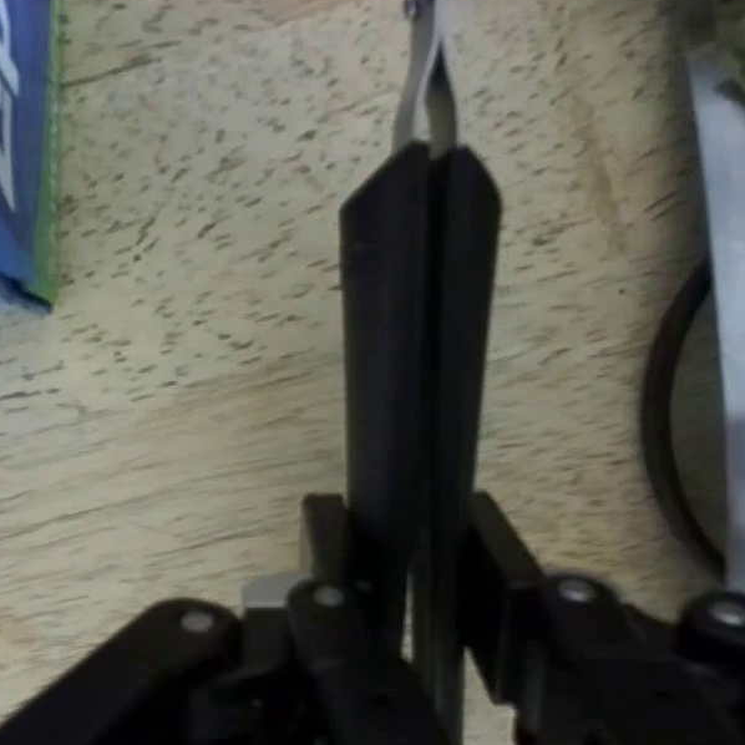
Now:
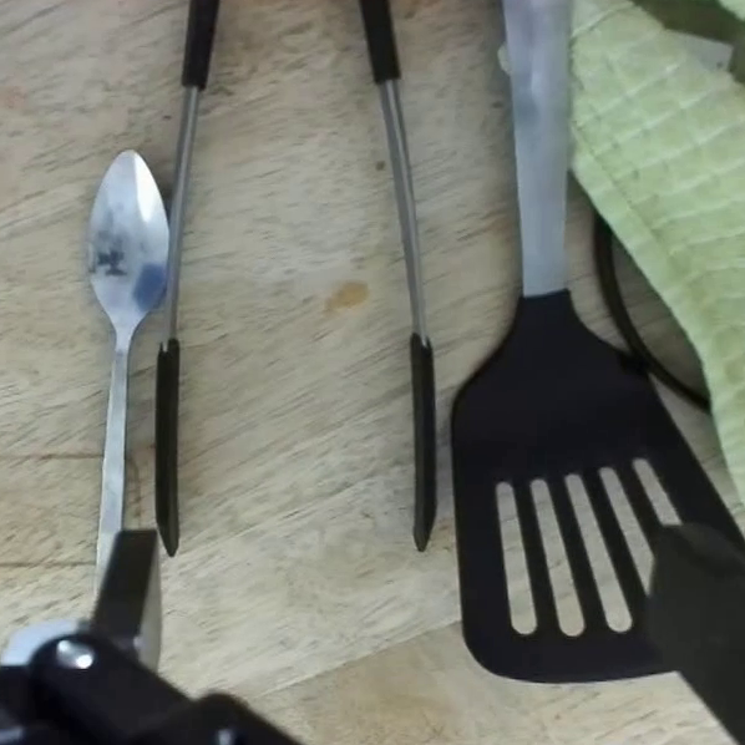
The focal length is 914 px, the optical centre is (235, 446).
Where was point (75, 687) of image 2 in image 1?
on the gripper
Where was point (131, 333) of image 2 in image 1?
out of view
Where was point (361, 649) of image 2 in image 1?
out of view
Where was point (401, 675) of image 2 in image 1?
out of view
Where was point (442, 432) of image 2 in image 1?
out of view
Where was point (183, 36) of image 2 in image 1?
[256, 573]
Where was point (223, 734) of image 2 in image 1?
on the gripper
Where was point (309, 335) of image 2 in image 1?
out of view
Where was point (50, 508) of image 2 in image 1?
out of view
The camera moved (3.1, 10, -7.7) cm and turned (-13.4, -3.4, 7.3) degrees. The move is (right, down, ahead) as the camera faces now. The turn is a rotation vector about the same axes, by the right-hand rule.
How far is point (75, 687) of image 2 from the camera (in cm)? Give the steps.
Same point in image 1: it moves with the camera, so can't triangulate
Depth by eye ≈ 10.7 cm
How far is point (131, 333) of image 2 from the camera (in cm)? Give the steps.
Same point in image 1: out of view, so can't triangulate
Depth by eye ≈ 28.6 cm
